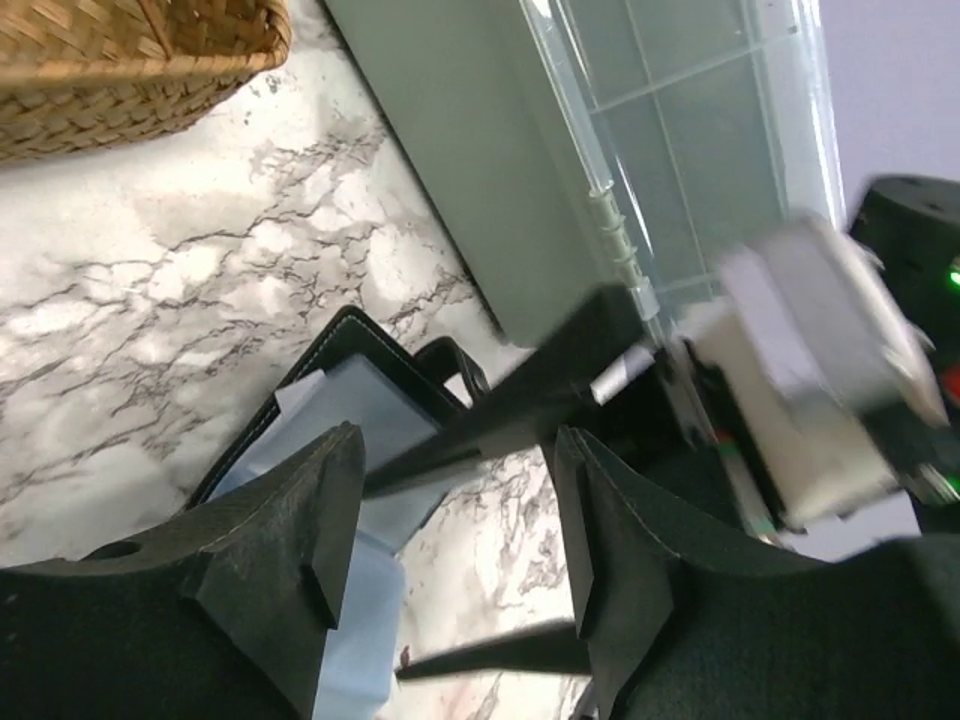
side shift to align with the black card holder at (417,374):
0.8 in left
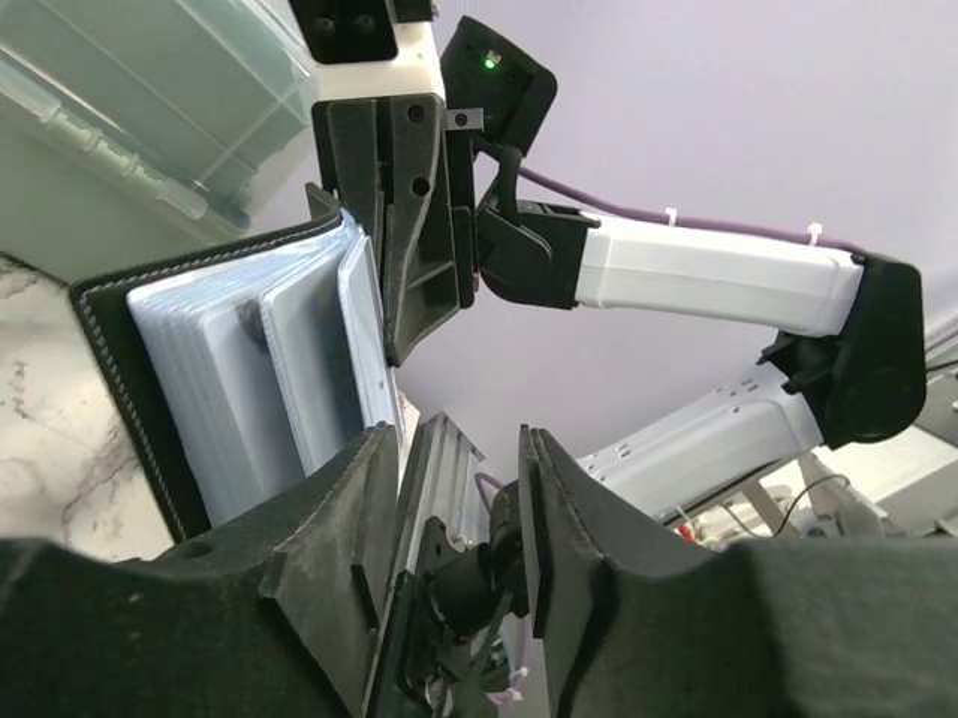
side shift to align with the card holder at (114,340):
3.7 in left
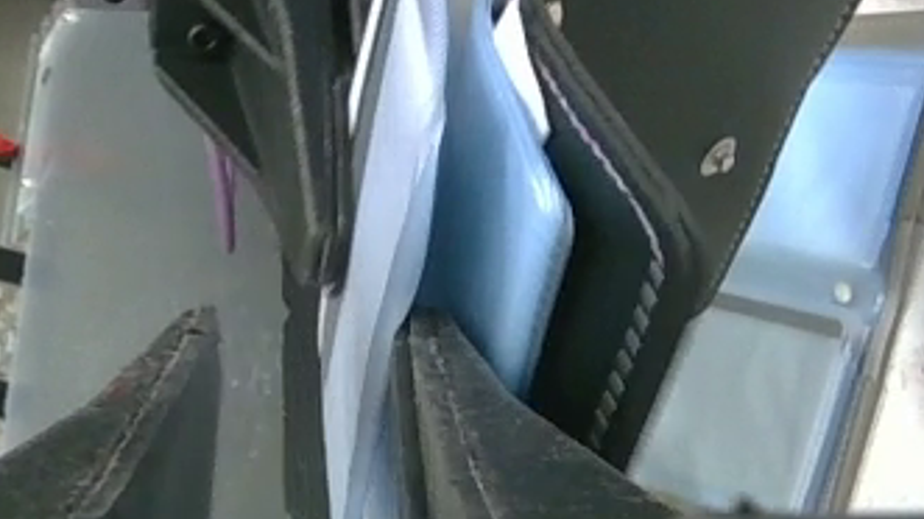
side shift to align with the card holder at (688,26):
2.3 in right
